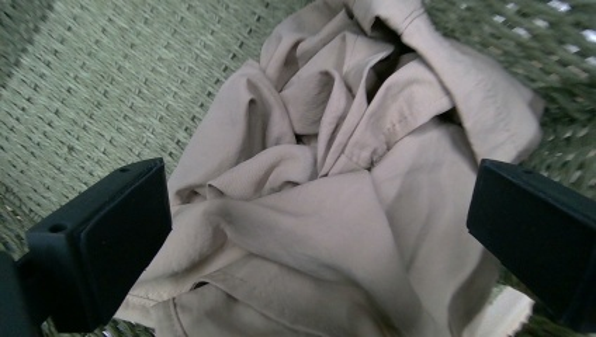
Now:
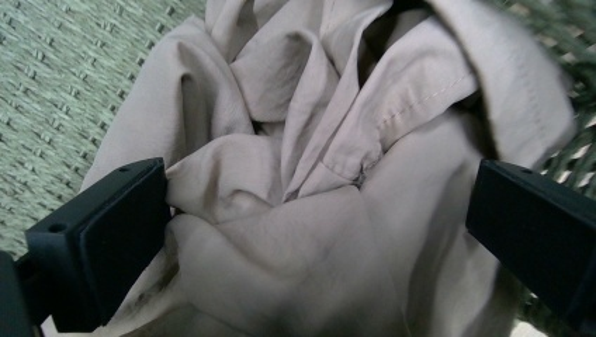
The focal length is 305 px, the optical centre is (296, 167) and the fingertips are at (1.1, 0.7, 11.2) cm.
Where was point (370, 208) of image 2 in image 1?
[377, 185]
